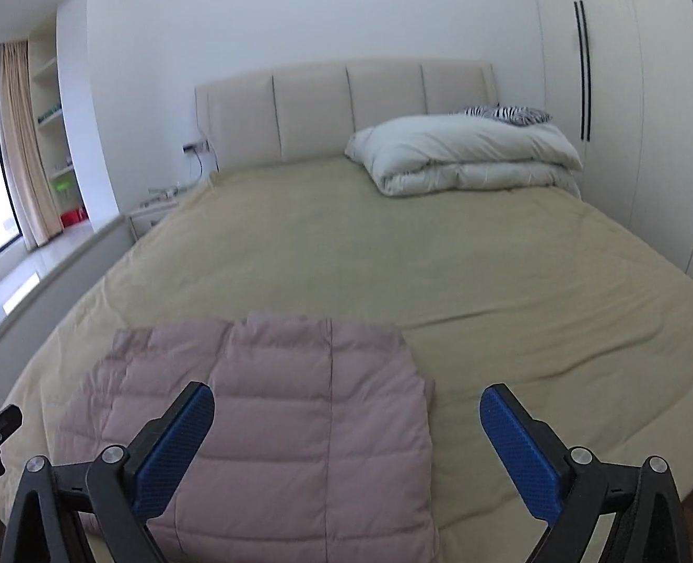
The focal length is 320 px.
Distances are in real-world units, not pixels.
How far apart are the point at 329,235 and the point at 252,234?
0.25 metres

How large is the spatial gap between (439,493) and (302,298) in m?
0.44

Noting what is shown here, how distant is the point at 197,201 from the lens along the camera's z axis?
146.3cm

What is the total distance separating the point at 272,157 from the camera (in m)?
1.74

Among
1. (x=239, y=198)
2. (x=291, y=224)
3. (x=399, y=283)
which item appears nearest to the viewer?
(x=399, y=283)

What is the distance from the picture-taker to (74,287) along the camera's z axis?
1418 mm

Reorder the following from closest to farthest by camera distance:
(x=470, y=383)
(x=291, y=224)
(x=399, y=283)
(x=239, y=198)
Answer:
(x=470, y=383), (x=399, y=283), (x=291, y=224), (x=239, y=198)

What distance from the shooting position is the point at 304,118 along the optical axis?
162.2 centimetres

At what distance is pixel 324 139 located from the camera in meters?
1.66

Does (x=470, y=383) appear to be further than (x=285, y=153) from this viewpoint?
No

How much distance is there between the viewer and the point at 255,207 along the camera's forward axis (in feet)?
4.01

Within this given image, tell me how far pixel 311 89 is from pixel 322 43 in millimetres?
383

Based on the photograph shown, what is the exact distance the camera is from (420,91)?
59.75 inches

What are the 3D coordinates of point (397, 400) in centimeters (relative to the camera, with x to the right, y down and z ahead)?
(6.5, 14.9, 38.7)

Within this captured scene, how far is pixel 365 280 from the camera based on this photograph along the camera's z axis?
0.67 metres

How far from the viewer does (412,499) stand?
27.7 centimetres

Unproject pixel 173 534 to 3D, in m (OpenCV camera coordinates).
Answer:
(-0.187, 0.268, 0.231)

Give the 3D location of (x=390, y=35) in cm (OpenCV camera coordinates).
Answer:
(25.3, -143.5, 148.2)

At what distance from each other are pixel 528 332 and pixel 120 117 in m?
2.81

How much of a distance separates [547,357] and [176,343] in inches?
23.86

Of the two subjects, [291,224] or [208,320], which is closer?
[208,320]

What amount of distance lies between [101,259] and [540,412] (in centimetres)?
226.6

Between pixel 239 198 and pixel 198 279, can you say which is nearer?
pixel 198 279
